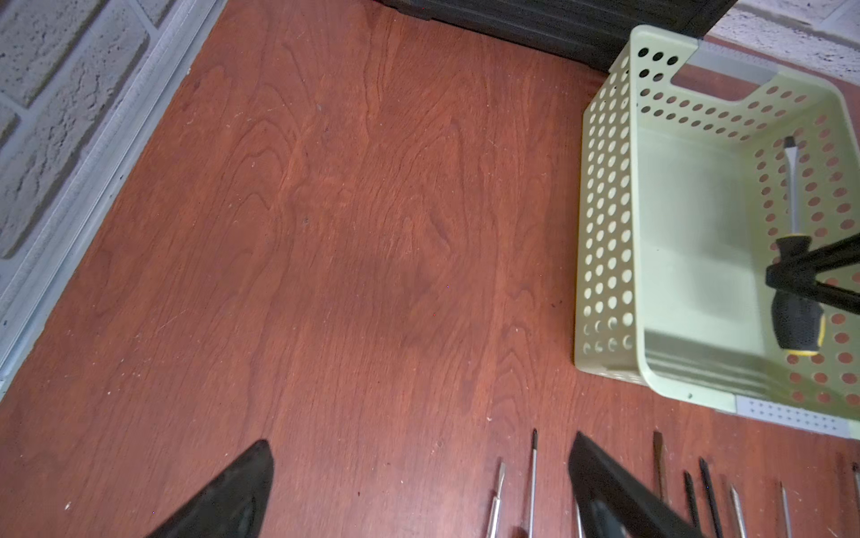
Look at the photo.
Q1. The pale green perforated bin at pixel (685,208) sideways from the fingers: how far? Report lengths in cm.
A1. My estimate is 28.0 centimeters to the right.

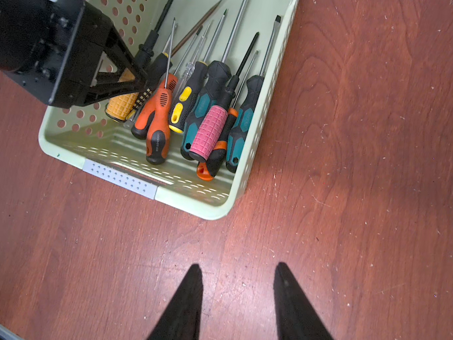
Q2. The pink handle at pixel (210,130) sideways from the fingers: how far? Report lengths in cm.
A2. My estimate is 3.6 centimeters to the left.

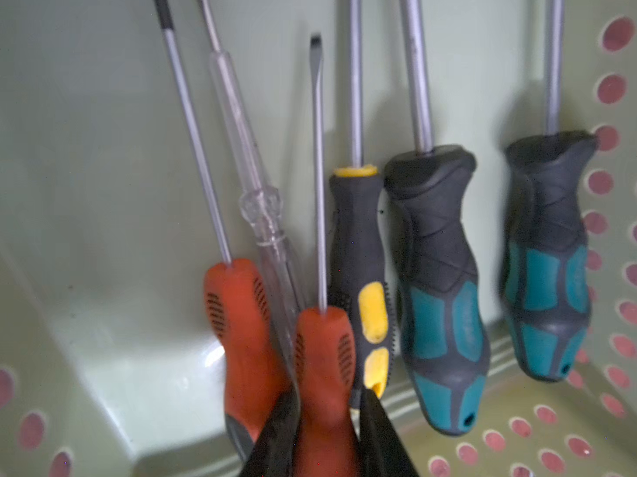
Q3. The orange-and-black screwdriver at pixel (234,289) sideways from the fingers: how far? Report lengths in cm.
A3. My estimate is 3.0 centimeters to the left.

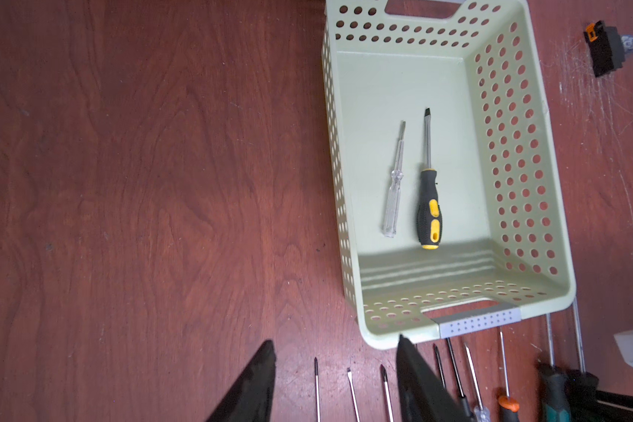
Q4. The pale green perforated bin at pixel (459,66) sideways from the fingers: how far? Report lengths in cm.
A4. My estimate is 15.7 centimeters to the right.

